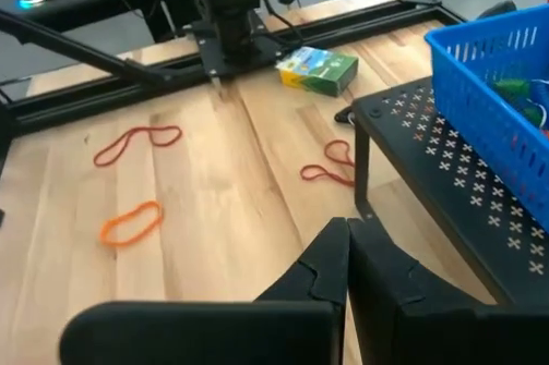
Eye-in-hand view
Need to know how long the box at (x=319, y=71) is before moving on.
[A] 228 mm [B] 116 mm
[B] 116 mm
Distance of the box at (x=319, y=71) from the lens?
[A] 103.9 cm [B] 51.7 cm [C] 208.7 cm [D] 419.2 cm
[B] 51.7 cm
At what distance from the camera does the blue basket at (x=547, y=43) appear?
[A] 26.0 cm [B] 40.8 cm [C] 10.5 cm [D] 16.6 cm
[A] 26.0 cm
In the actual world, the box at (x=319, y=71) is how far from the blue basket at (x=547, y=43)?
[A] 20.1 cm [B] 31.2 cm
[B] 31.2 cm
